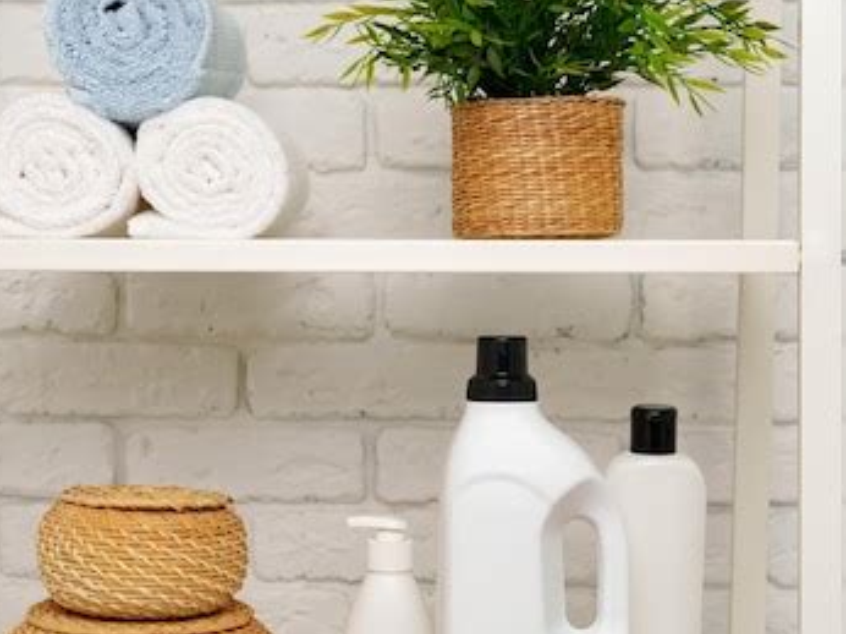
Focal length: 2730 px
**Question:** Looking at the picture, what's the actual width of the rolled white towel at (216, 175)? Give it in meters.
**Answer:** 0.11

**Question:** Length of the straight line joining the white detergent bottle at (522, 600) and the small white bottle at (661, 586)? Give it in meters.
**Answer:** 0.13

**Question:** what is distance between the rolled white towel at (216, 175) and the fluffy towel at (140, 33)
Give it in meters.
**Answer:** 0.11

**Question:** How much distance separates the camera from the white detergent bottle at (522, 600)? Give it in meters.
**Answer:** 1.80

**Question:** If I'm looking through this camera, how far away is the small white bottle at (661, 586)? Give it in meters.
**Answer:** 1.88

